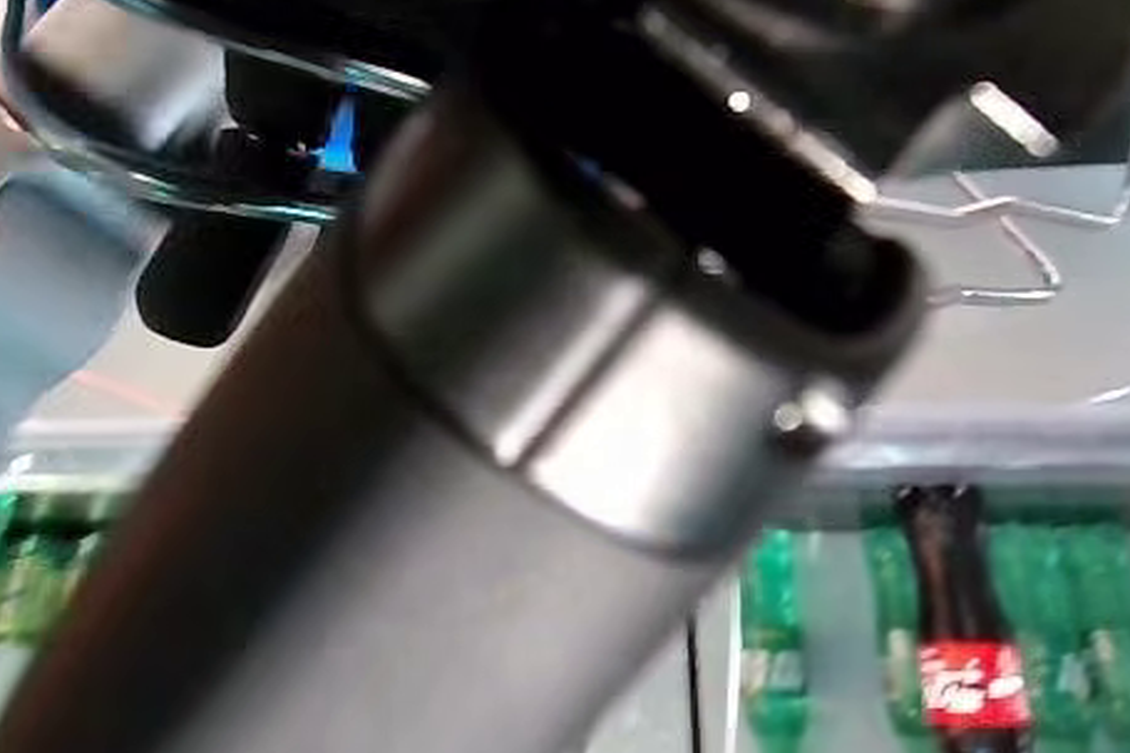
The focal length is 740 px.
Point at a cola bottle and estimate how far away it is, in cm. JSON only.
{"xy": [969, 662], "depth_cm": 46.5}
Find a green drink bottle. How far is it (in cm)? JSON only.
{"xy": [1128, 674], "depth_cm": 60.7}
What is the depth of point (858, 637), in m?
0.69
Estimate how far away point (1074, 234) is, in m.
0.82
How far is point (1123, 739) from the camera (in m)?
0.61
